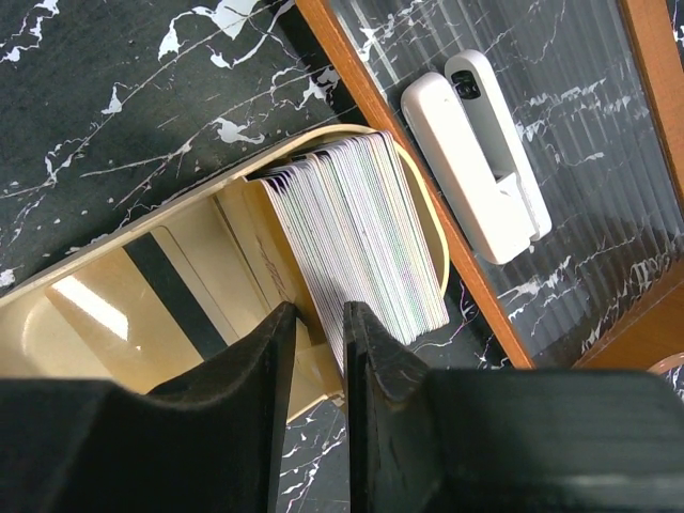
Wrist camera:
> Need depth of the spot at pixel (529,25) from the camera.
around 22.9 cm
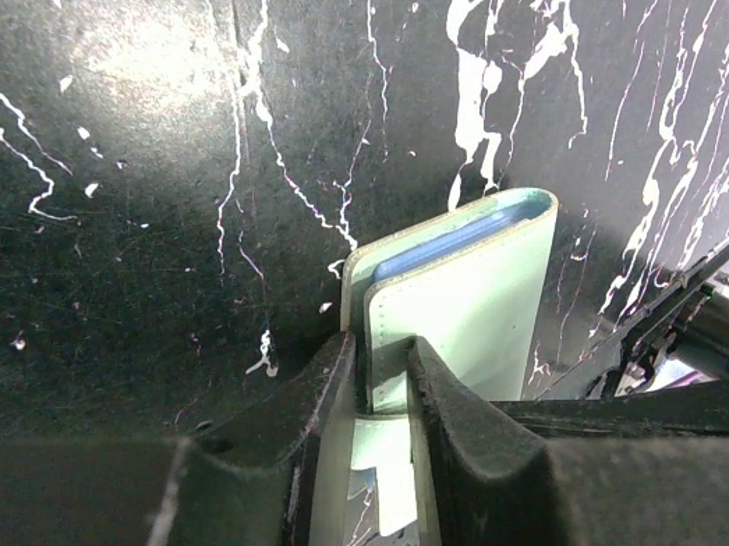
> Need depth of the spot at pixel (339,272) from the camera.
around 13.8 cm
